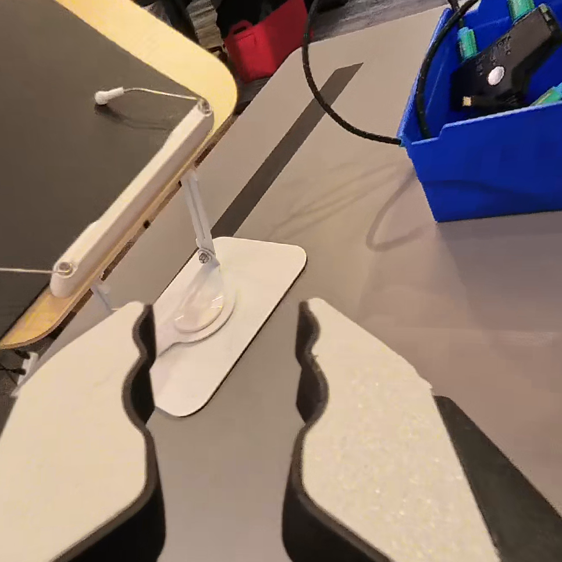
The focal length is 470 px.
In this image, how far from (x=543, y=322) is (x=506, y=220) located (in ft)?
0.378

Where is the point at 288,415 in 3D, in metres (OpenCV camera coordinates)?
(0.004, 0.115, 0.379)

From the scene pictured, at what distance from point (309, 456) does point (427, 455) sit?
0.78 inches

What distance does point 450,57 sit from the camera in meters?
0.527

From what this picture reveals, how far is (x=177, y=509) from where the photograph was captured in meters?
0.352

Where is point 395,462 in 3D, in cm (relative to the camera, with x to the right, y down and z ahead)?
(1.8, 3.1, 7.6)

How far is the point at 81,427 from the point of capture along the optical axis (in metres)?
0.077

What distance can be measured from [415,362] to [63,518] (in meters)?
0.339

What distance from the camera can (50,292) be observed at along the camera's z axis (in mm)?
332

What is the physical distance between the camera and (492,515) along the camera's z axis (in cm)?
6.9

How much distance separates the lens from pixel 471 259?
42.5cm

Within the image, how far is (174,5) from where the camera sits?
244.5 centimetres

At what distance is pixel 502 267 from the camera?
406 mm

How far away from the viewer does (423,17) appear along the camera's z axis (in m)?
0.802

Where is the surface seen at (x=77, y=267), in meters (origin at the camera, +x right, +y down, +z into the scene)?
(-0.149, -0.007, 0.327)
